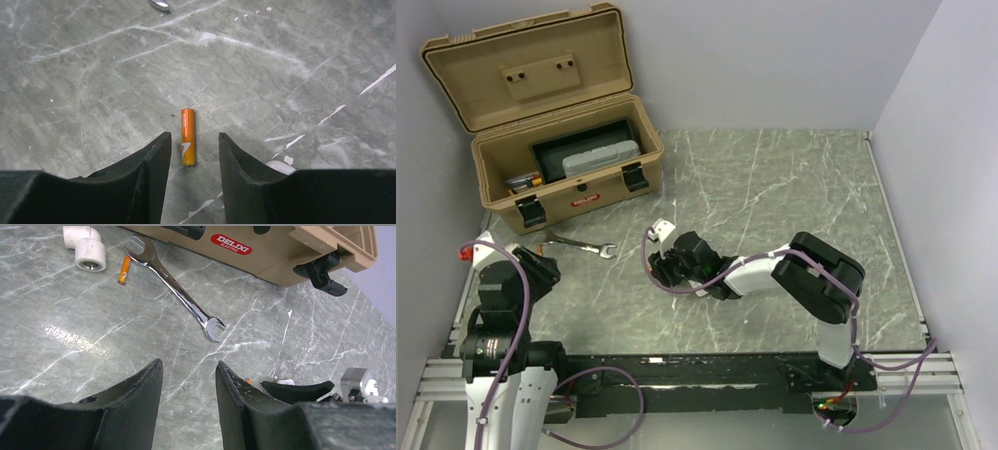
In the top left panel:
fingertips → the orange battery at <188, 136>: 0.8 cm.
